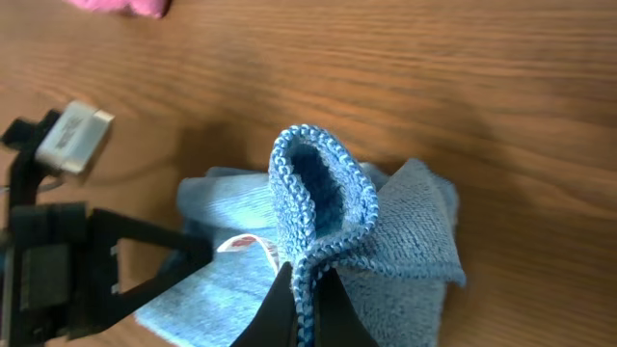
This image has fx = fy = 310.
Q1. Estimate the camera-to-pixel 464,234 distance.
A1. about 17.6 cm

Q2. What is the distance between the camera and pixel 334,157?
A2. about 9.8 cm

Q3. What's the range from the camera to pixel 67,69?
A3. about 39.6 cm

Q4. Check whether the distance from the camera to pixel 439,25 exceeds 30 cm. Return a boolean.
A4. false

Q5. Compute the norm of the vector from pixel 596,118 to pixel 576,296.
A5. about 9.7 cm

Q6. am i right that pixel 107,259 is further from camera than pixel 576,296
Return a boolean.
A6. true

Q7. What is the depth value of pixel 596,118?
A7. about 17.1 cm

